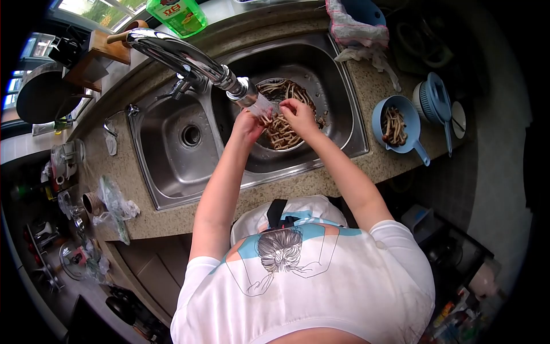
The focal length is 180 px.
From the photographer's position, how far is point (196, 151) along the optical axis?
2.271ft

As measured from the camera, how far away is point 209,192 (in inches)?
13.78

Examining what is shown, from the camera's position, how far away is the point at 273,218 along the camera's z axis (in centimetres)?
37.4

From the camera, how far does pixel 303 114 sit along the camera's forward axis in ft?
1.297

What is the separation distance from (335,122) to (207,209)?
581 millimetres

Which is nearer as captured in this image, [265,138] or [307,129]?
[307,129]

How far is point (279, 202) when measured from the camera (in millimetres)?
426

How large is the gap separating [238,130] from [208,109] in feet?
0.578

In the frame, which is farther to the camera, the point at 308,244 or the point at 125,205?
the point at 125,205

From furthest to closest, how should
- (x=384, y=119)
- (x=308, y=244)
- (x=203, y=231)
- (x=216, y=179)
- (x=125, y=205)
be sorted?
(x=125, y=205) > (x=384, y=119) > (x=216, y=179) > (x=203, y=231) > (x=308, y=244)

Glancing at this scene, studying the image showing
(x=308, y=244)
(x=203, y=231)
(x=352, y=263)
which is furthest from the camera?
(x=203, y=231)

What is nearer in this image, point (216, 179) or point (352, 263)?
point (352, 263)

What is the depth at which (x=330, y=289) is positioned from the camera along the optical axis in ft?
0.535

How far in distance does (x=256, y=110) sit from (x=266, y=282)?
1.215 feet

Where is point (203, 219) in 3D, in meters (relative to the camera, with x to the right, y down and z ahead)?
(-0.127, 0.100, 0.320)

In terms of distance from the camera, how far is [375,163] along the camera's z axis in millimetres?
491

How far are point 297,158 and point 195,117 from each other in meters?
0.442

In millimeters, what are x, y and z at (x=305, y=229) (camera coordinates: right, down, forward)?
(55, 91, 247)

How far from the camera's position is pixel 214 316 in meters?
0.148

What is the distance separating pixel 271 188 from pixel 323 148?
0.206 m

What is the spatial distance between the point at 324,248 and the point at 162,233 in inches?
24.48

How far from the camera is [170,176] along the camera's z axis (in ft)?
2.237

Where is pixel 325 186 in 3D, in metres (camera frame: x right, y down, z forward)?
(0.170, 0.053, 0.508)
